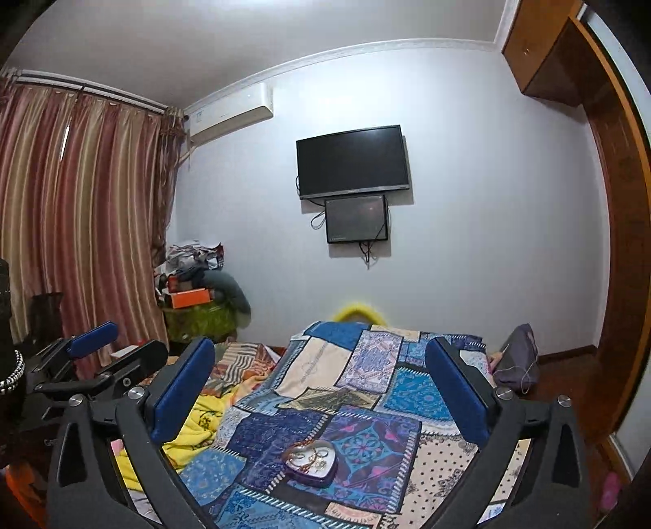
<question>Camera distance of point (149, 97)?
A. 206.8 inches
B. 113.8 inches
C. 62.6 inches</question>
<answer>C</answer>
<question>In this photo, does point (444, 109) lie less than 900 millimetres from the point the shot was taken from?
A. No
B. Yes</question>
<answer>A</answer>
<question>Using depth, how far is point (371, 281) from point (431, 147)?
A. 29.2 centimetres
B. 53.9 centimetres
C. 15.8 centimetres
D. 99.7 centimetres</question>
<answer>D</answer>
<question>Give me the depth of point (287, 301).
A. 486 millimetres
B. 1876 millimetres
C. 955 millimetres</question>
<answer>B</answer>
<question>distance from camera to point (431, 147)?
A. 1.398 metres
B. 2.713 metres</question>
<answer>A</answer>
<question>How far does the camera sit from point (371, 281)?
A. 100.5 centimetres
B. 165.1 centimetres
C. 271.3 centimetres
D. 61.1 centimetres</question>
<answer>B</answer>
